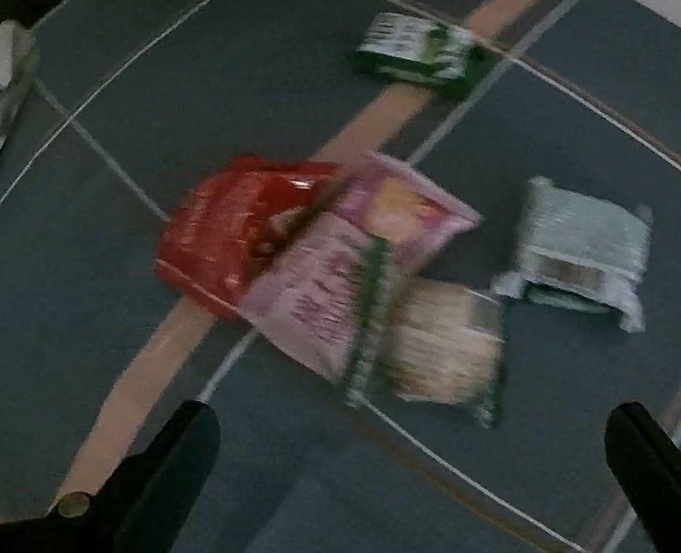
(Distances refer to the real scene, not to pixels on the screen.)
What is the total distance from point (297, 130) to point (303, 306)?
123 mm

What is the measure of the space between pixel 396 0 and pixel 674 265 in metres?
0.266

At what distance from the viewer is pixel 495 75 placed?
0.270m

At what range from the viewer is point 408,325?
18.3 cm

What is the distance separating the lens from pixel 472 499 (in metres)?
0.188

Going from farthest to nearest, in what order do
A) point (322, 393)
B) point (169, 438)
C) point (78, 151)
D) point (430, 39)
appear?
point (78, 151), point (430, 39), point (322, 393), point (169, 438)

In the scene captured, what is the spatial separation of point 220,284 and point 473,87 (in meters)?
0.189

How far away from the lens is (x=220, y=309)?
0.686 feet

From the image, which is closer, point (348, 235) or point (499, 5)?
point (348, 235)

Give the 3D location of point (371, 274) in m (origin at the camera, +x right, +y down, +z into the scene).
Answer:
(0.012, -0.001, 0.192)

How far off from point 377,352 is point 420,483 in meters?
0.067

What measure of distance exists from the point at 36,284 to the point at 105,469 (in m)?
0.126

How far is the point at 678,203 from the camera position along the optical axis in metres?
0.223

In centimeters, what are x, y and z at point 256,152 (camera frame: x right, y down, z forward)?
(-5.1, -7.2, 26.8)

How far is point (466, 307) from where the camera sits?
194mm

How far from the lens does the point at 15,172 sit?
296 millimetres

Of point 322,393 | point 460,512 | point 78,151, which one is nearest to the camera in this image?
point 460,512

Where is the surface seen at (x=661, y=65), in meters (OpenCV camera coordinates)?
(0.232, -0.159, 0.262)

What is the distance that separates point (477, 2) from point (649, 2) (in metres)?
0.160

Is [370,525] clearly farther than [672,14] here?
No

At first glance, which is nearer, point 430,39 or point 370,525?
point 370,525

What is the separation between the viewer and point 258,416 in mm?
215

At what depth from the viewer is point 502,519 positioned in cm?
18.3
